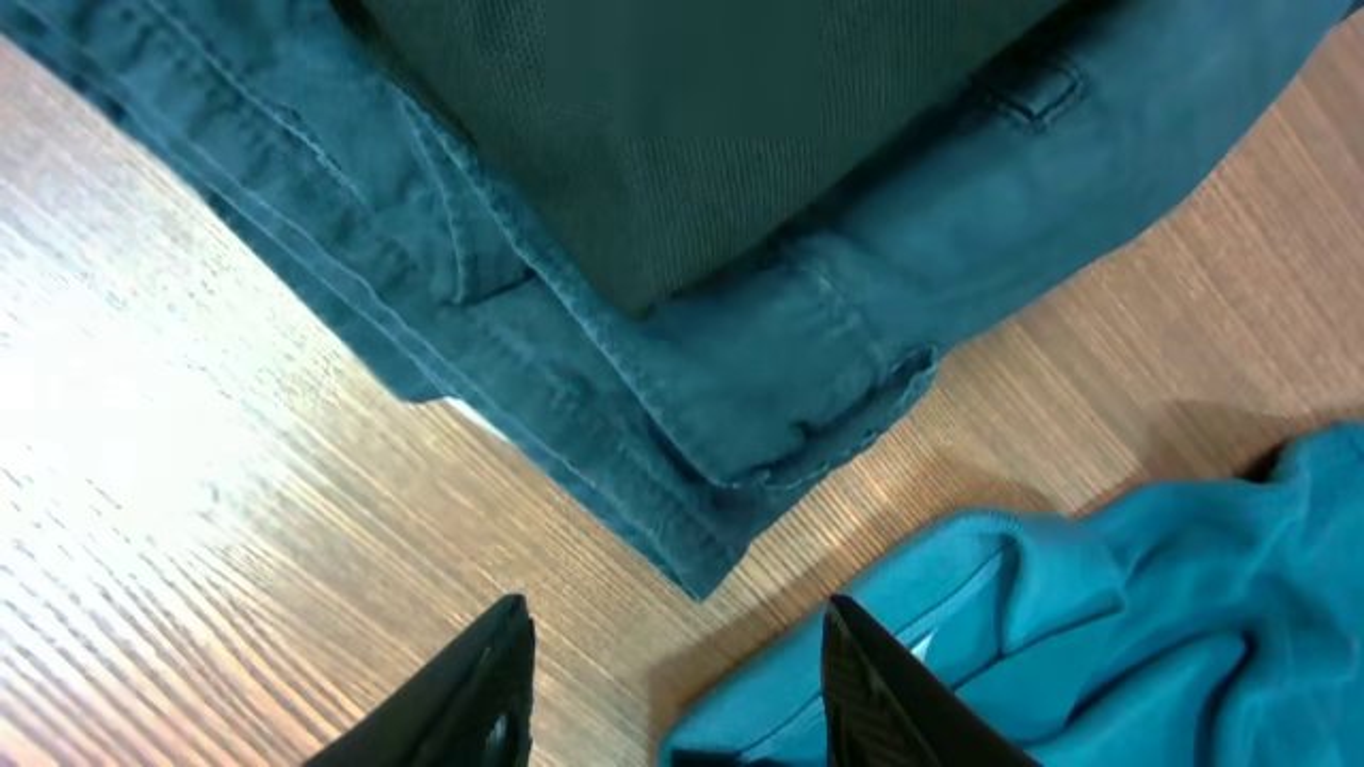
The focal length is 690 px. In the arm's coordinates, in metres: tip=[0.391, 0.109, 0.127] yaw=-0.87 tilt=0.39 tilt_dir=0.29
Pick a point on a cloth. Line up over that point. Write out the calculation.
Cloth: pixel (685, 414)
Where the gripper would land: (643, 531)
Offset right in the image ≈ 0.006 m
Offset up in the image ≈ 0.025 m
Image right, in the arm's axes = (cos(yaw), sin(yaw)) = (cos(-0.87), sin(-0.87)) = (0.645, -0.764)
Image up, in the arm's axes = (-sin(yaw), cos(yaw)) = (0.764, 0.645)
Move = offset right · image right + offset up · image up = 0.006 · (0.645, -0.764) + 0.025 · (0.764, 0.645) = (0.023, 0.012) m
Target = tip + move = (0.391, 0.109) + (0.023, 0.012) = (0.414, 0.121) m
Distance to move = √(0.023² + 0.012²) = 0.026 m
Lined up before the move (within 0.02 m)? 0.026 ≥ 0.02, so no
